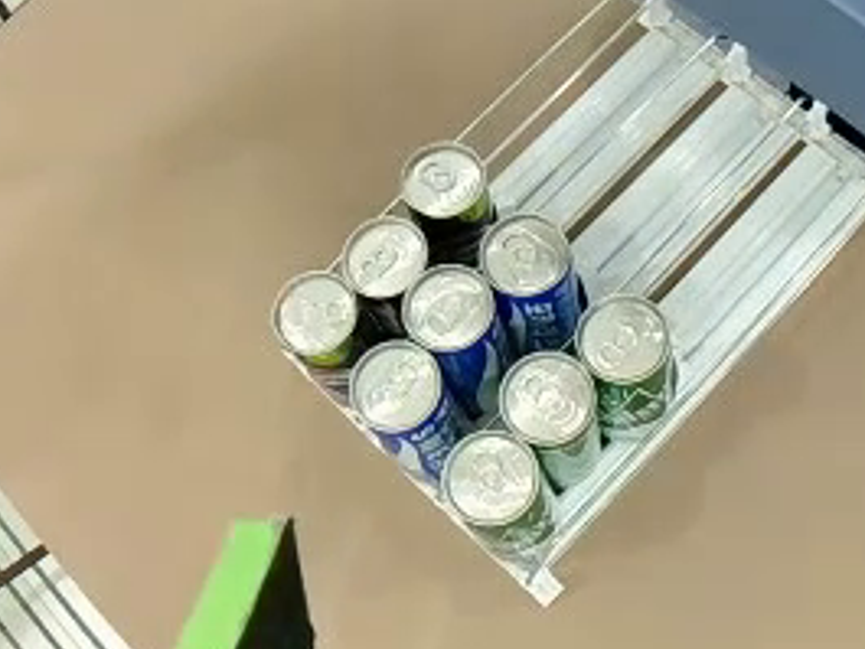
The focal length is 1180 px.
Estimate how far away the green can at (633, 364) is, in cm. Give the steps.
Real size ≈ 4.4 cm
Edge pixels: (592, 376), (671, 354)
Size in the image = √((671 - 592)² + (376 - 354)²) = 82 px
Depth = focal length · real size / size in the image = 1180 · 4.4 / 82 = 63.3 cm
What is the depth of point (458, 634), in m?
0.707
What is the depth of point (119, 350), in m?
0.801
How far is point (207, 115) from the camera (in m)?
0.880
